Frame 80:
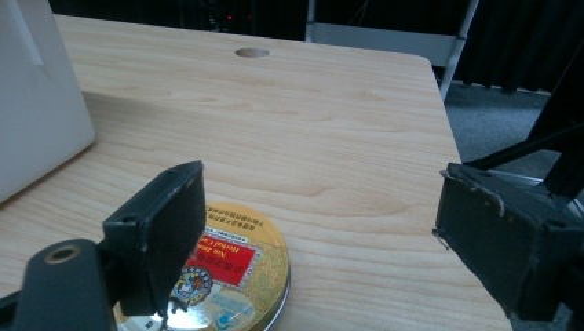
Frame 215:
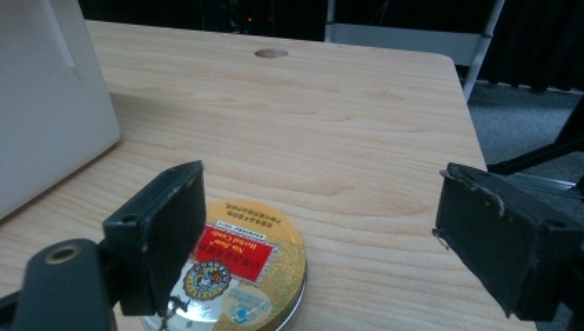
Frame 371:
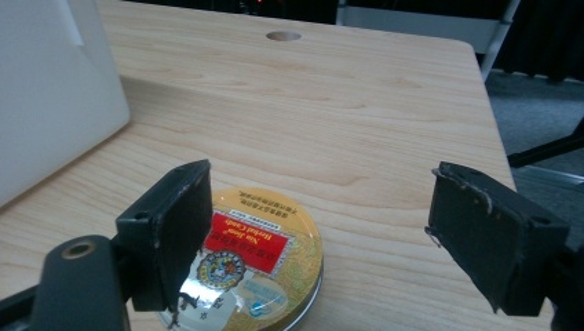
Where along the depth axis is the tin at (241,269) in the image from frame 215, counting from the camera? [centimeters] Somewhere near 12.2 cm.
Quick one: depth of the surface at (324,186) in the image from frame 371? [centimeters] The camera is 18.7 cm from the surface at (324,186) in the image from frame 371.
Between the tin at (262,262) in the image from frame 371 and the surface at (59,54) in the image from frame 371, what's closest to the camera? Going with the tin at (262,262) in the image from frame 371.
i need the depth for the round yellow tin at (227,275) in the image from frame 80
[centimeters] I'd estimate 11.9 cm.
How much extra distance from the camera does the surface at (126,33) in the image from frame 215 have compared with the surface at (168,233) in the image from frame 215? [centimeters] My estimate is 44.4 cm.
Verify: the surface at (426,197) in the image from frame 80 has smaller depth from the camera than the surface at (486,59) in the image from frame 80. yes
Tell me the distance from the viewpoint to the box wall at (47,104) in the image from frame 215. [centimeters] About 17.8 cm from the camera.
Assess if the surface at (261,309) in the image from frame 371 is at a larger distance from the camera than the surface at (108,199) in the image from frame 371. no
